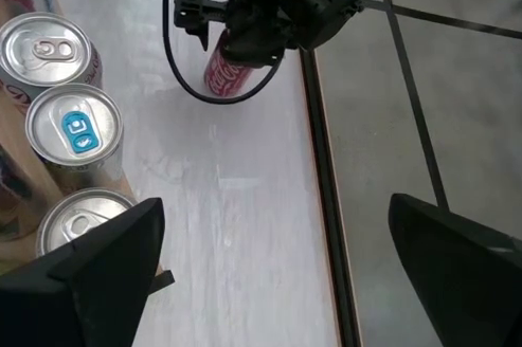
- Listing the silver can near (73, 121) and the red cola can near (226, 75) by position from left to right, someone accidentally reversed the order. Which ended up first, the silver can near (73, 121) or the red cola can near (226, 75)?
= the red cola can
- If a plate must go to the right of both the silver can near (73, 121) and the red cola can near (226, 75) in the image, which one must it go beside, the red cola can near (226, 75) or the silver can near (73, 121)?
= the red cola can
